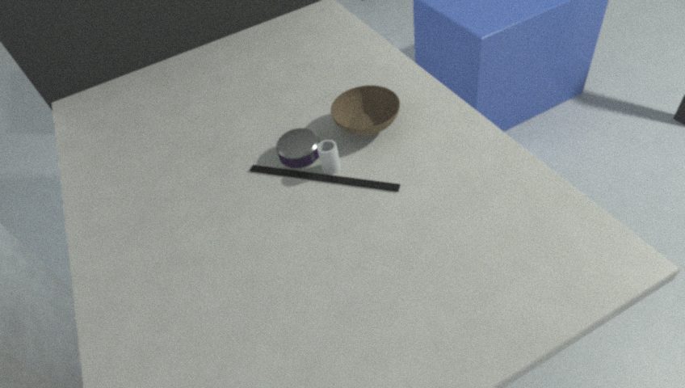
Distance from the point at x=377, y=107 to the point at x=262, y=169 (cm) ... 26.8
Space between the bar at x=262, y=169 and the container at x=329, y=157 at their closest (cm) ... 0.5
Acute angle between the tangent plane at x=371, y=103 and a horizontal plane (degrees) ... 44
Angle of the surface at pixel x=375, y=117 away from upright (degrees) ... 90
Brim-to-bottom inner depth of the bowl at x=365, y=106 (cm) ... 4.3
